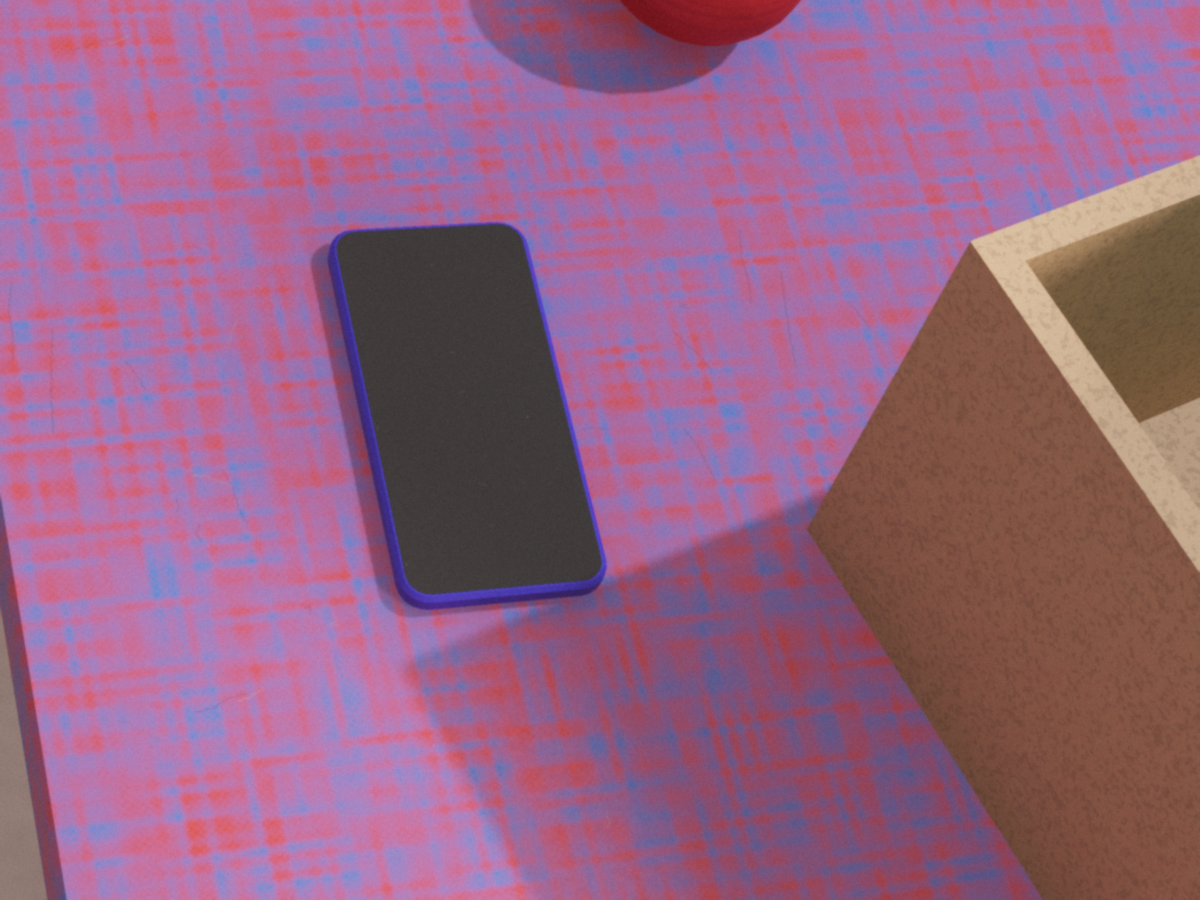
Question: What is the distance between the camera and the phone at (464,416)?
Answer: ~39.3in

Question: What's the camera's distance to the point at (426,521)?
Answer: ~38.3in

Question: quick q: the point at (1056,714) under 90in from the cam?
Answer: yes

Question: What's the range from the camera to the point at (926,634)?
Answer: ~38.2in

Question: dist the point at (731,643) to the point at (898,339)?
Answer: ~5.7in

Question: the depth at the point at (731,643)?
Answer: ~38.8in

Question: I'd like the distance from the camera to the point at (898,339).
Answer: ~41.9in

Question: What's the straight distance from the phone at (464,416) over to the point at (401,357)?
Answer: ~1.2in

